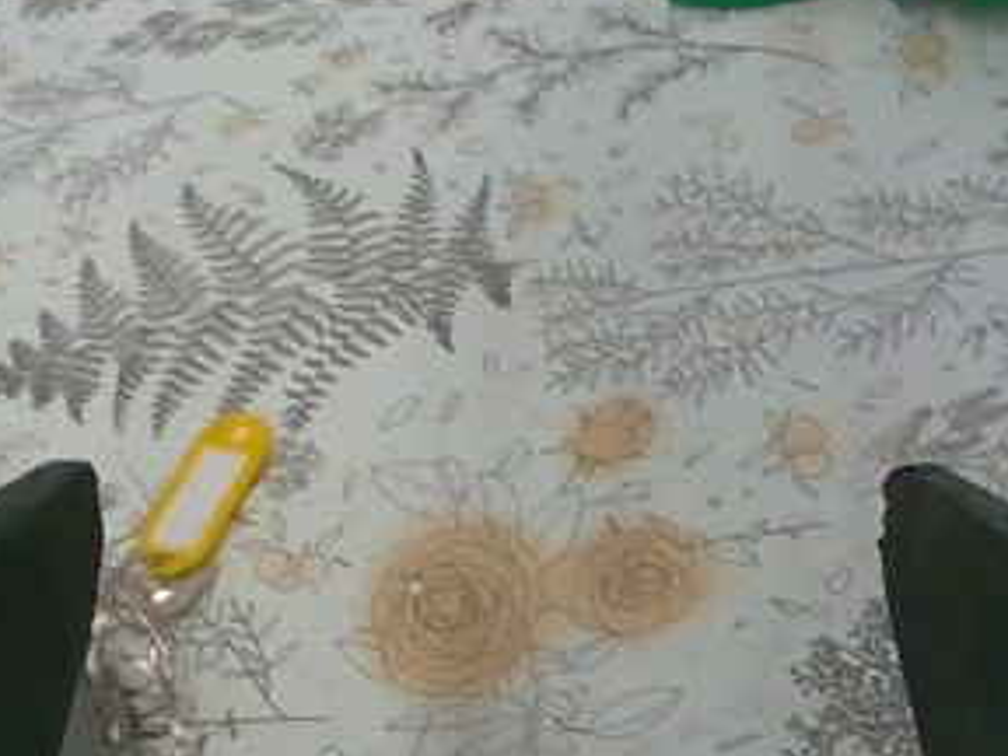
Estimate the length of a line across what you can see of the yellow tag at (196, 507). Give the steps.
Real span ≈ 4.7 cm
Opposite edges: (157, 574), (253, 415)
Span in pixels = √((253 − 157)² + (574 − 415)²) = 186 px
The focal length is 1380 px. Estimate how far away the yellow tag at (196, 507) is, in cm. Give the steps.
Depth = focal length × real span / span in pixels = 1380 × 4.7 / 186 = 34.9 cm
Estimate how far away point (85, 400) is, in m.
0.374
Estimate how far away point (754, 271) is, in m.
0.348
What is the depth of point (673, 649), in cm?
29.4
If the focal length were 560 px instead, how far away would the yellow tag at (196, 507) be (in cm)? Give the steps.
Depth = focal length × real span / span in pixels = 560 × 4.7 / 186 = 14.2 cm
